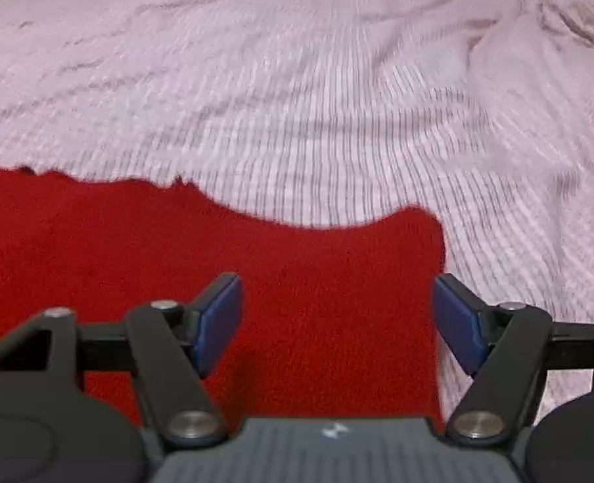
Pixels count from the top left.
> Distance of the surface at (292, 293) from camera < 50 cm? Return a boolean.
True
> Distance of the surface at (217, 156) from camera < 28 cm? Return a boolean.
False
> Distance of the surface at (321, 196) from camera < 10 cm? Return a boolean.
False
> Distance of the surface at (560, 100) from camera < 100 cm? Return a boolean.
True
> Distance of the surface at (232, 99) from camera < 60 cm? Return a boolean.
True
